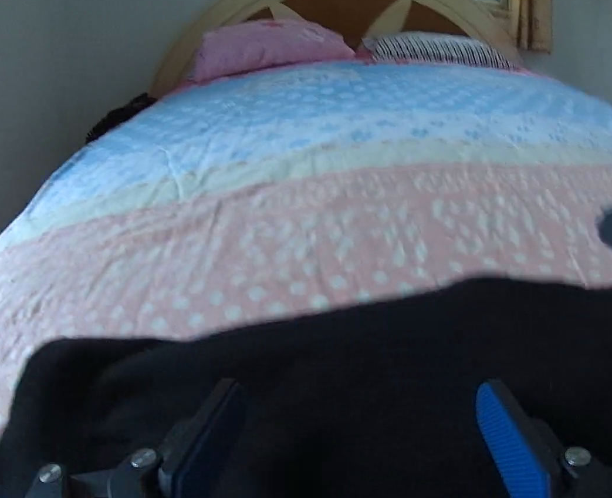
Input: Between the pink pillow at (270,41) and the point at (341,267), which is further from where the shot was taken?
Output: the pink pillow at (270,41)
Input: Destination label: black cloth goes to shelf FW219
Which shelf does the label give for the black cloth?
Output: Shelf FW219
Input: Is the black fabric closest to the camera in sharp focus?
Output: No, the black fabric in the foreground looks soft and blurry.
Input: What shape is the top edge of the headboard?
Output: The top edge of the headboard is curved like an arch.
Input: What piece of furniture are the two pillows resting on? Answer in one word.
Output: Bed
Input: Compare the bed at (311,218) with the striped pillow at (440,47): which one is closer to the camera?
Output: the bed
